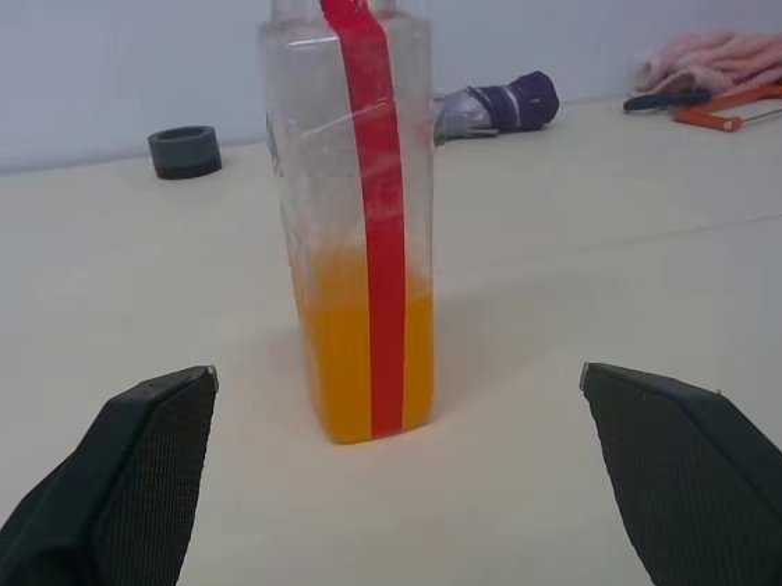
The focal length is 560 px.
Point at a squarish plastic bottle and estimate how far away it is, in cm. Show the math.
Position in the image: (356, 222)
Endpoints: (283, 222), (432, 217)
Size in the image = sqrt((432 - 283)^2 + (222 - 217)^2) = 149 px
Physical size ≈ 4.7 cm
Distance = focal length * physical size / size in the image = 560 * 4.7 / 149 = 17.7 cm
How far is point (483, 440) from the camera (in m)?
0.20
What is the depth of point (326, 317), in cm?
18.1
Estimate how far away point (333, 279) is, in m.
0.17
